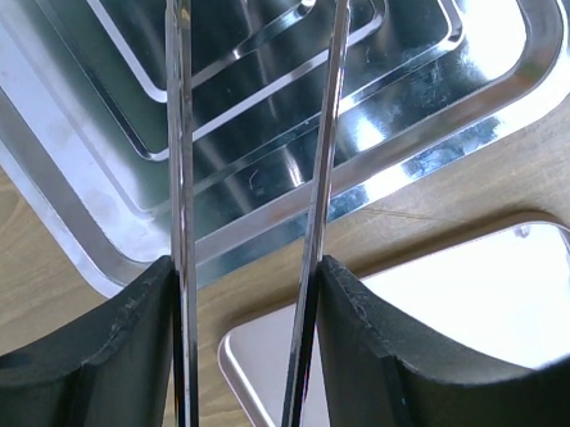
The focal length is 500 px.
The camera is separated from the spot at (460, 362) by 75 mm.
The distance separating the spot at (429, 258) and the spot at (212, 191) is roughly 111 mm.
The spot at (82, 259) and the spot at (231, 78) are 124 mm apart.
